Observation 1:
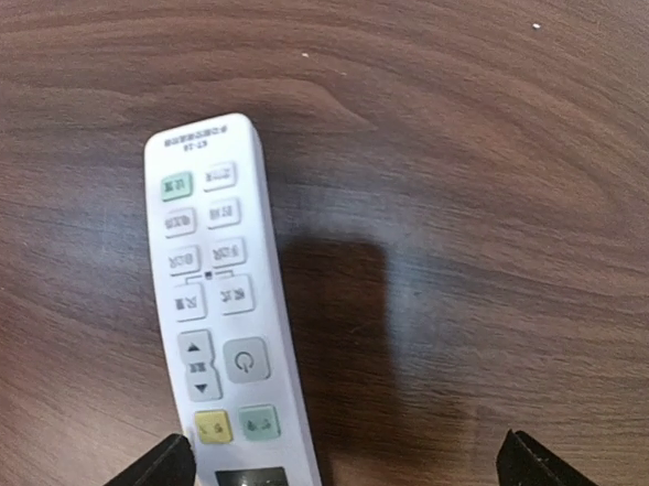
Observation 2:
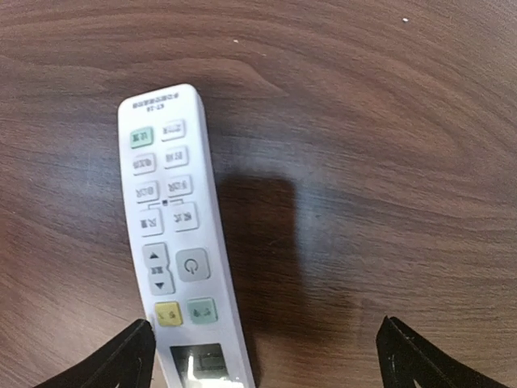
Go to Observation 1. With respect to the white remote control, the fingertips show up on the right side of the frame.
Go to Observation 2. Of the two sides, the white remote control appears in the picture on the left.
